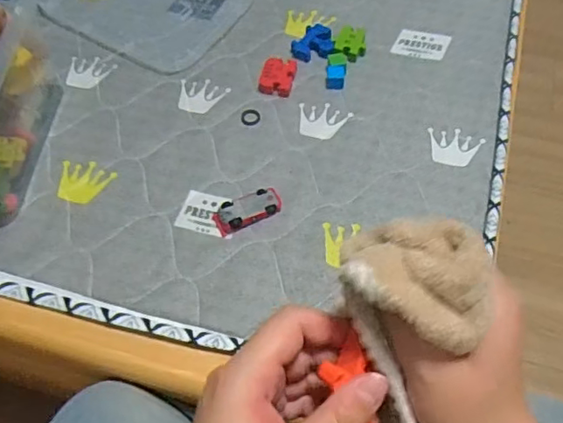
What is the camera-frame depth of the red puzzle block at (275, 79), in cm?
72.0
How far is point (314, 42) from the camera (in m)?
0.74
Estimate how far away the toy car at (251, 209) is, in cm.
61.9
